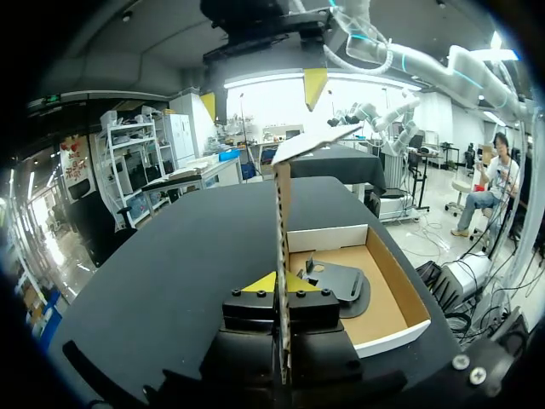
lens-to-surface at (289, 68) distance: 320 centimeters
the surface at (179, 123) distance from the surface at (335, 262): 419 centimeters
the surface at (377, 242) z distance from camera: 24 centimeters
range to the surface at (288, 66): 317 centimeters
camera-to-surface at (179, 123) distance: 314 centimeters
